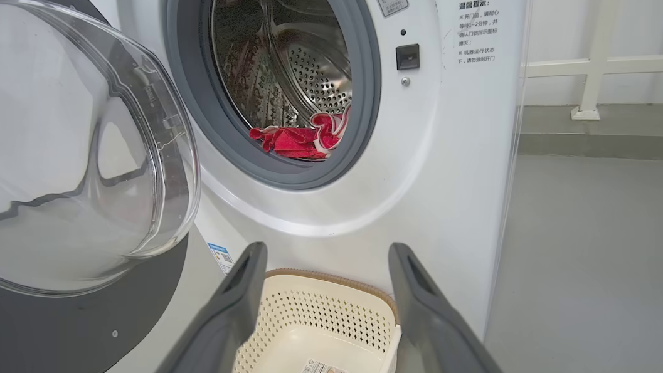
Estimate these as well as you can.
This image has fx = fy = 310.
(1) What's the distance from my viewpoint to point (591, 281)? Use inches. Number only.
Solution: 22
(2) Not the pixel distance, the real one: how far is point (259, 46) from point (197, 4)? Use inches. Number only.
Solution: 9
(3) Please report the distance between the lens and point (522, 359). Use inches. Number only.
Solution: 18
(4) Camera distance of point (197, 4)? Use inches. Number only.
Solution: 17
